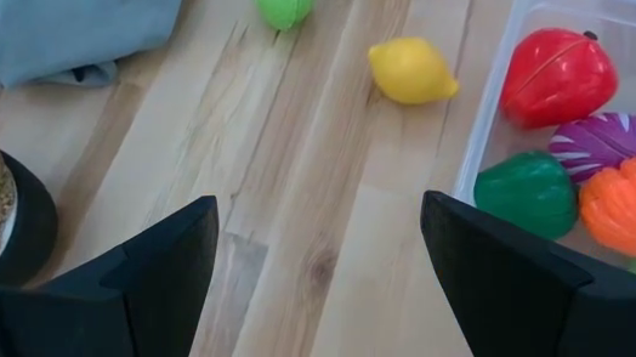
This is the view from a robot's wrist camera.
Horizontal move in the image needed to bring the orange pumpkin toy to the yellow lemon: left.
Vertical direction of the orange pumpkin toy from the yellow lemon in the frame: down
